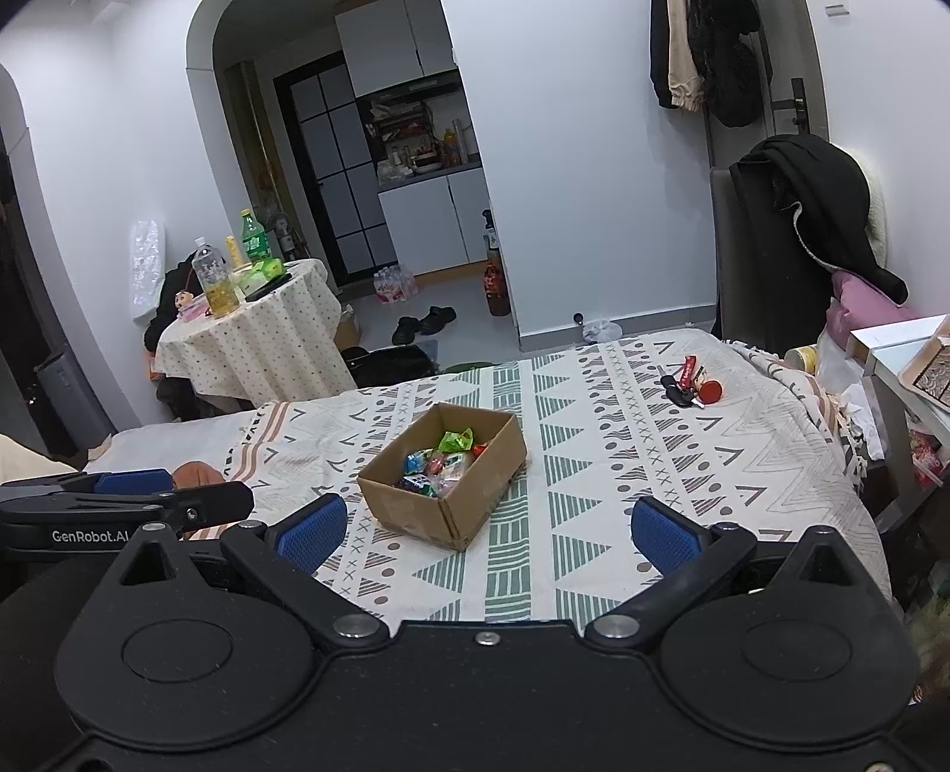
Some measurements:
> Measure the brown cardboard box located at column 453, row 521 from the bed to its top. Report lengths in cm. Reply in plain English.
Its top is 9.9 centimeters up.
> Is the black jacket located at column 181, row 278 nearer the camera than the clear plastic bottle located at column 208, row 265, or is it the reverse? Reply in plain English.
The nearer one is the clear plastic bottle.
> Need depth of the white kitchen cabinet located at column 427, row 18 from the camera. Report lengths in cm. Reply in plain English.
Somewhere near 213.0 centimeters.
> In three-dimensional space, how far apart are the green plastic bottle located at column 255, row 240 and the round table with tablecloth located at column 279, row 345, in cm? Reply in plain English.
About 37.1 centimeters.
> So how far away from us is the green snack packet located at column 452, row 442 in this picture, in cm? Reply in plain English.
Somewhere near 70.5 centimeters.
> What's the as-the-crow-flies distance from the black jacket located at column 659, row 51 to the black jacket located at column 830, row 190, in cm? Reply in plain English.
Close to 93.7 centimeters.
